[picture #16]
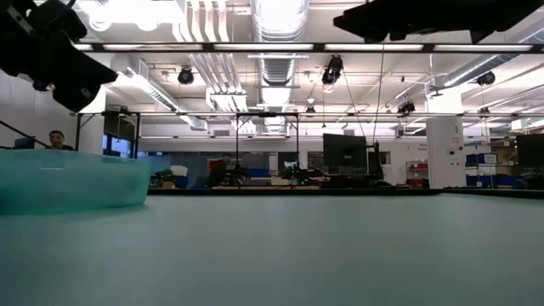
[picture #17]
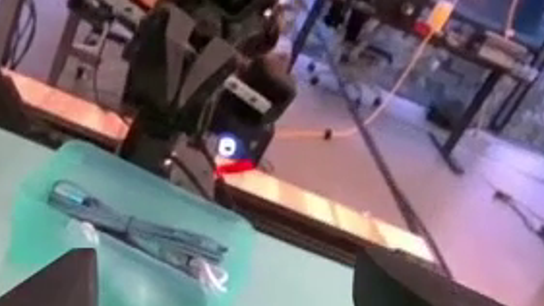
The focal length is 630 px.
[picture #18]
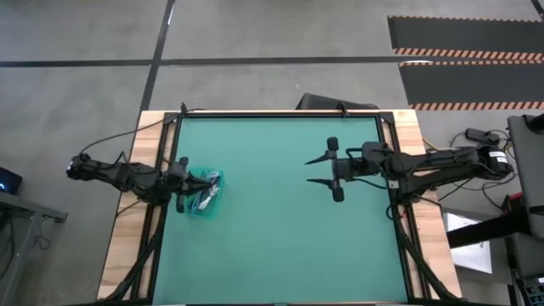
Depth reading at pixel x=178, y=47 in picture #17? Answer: 0.46 m
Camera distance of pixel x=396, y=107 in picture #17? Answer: 4.33 m
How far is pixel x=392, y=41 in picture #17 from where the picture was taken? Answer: 4.05 m
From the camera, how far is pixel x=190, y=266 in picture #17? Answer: 0.48 m
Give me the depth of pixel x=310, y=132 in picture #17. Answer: 3.53 m
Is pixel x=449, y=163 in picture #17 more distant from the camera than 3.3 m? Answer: yes
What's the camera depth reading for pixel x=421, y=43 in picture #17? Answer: 3.87 m
